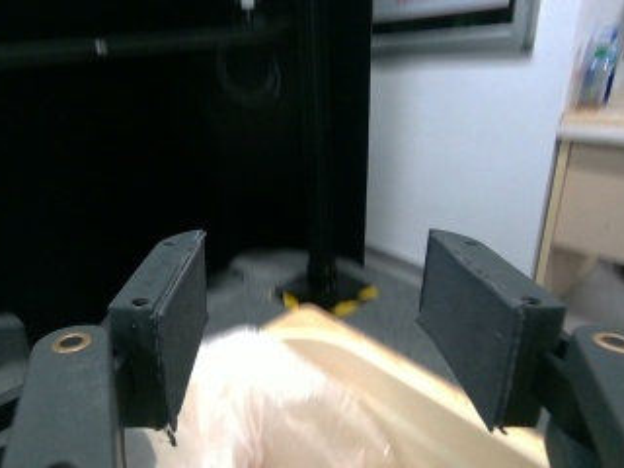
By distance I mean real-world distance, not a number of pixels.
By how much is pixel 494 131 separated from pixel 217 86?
0.936 meters

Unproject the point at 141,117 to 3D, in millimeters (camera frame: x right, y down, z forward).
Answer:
(-525, -357, 1262)

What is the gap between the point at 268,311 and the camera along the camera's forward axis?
1692 mm

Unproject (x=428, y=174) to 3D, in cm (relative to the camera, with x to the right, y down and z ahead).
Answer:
(44.8, -23.2, 168.9)

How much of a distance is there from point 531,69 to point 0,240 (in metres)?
1.595

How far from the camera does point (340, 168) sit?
1643 mm

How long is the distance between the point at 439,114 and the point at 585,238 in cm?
62.4

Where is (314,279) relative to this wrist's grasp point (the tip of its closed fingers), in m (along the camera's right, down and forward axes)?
(0.009, 0.191, 1.719)

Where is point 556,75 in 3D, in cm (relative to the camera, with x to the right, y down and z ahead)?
(69.7, -45.5, 126.0)

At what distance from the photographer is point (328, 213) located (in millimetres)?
1710

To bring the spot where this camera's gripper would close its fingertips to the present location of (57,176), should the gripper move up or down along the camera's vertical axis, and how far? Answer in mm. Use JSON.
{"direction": "up", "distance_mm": 170}

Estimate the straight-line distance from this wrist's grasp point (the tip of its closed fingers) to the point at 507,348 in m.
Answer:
0.052

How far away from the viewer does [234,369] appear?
173 mm

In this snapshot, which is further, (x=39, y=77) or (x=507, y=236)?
(x=507, y=236)

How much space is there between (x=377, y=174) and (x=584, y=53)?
2.734 feet

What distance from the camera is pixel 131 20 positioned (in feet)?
3.729

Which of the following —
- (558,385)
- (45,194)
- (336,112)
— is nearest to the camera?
(558,385)

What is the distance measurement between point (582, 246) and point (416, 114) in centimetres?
71.4

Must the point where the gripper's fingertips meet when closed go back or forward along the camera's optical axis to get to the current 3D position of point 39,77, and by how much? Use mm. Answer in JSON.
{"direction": "forward", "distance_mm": 924}

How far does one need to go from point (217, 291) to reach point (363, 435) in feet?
5.623

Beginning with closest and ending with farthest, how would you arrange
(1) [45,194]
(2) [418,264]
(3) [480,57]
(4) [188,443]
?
(4) [188,443], (1) [45,194], (3) [480,57], (2) [418,264]

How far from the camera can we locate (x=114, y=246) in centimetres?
133.3

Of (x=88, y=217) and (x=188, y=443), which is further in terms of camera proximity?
(x=88, y=217)

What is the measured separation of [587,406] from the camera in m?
0.062

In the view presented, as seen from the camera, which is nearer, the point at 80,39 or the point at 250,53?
the point at 80,39

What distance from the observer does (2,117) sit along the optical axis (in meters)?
1.009

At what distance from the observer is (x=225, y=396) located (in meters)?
0.169
